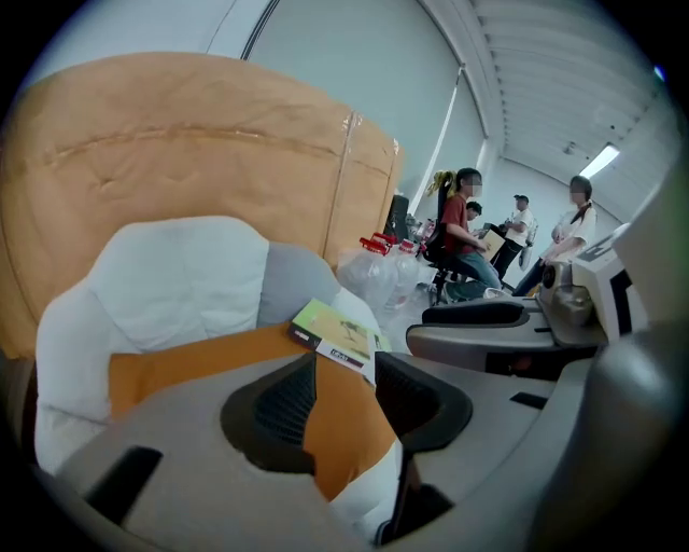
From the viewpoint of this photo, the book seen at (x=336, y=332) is 0.321 m away.
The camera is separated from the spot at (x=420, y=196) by 1.525 m.
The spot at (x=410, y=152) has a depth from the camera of 1.115 m.
